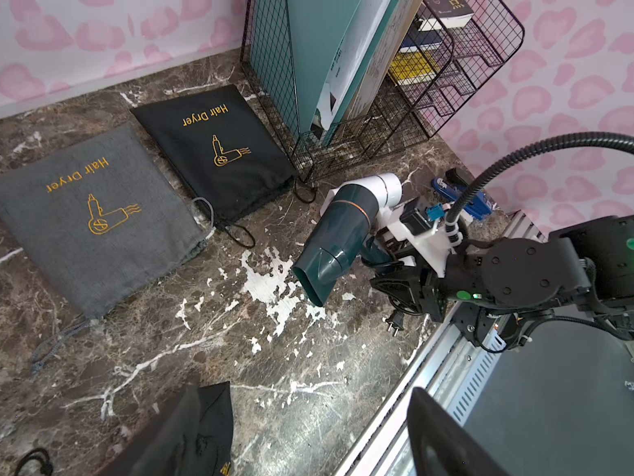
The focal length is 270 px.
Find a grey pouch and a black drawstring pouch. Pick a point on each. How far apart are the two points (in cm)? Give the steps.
Grey pouch: at (93, 211), depth ≈ 40.8 cm
Black drawstring pouch: at (226, 159), depth ≈ 50.7 cm
Gap across the image ≈ 19.9 cm
Depth gap = 50.7 − 40.8 = 9.9 cm
Total distance = √(gap across the image² + depth gap²) = √(19.9² + 9.9²) = 22.2 cm
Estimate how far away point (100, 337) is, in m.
0.367
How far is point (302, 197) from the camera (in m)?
0.538
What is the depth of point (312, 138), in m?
0.583
